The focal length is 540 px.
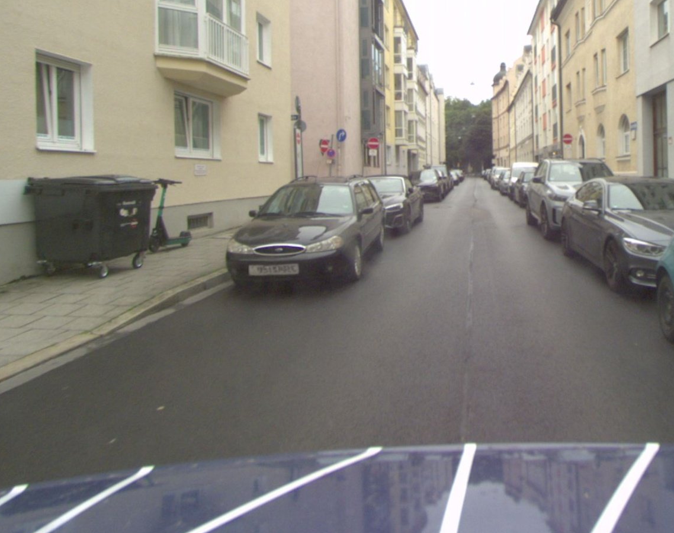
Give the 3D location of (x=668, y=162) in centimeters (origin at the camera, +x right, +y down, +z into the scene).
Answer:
(1028, -305, 1463)

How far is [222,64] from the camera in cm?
1177

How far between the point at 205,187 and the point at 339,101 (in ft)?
42.8

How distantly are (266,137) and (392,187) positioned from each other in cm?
394

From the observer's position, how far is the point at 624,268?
221 inches

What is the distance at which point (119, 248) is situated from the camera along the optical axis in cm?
834

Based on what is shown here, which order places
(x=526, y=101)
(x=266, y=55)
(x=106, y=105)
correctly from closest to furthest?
(x=106, y=105)
(x=266, y=55)
(x=526, y=101)

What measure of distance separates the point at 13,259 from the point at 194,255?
3.24m

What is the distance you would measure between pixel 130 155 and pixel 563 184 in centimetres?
930

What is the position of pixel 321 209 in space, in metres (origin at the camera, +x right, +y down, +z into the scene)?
(-0.19, -1.07, 10.34)

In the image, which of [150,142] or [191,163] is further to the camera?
[191,163]

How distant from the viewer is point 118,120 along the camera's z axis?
9.82 meters

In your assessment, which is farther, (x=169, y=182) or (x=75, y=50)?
(x=169, y=182)

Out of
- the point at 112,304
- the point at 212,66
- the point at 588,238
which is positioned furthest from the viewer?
the point at 212,66

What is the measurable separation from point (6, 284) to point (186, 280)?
1992 millimetres

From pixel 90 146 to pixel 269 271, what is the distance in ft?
13.2

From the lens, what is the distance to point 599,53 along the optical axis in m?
20.9

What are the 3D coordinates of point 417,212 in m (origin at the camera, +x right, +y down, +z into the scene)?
(2.22, -1.42, 14.35)

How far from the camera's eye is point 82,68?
29.4 ft

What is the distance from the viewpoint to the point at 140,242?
8645 millimetres

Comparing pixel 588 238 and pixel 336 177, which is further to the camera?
pixel 336 177

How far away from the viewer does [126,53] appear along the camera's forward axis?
9895mm

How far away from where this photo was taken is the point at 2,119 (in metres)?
7.76
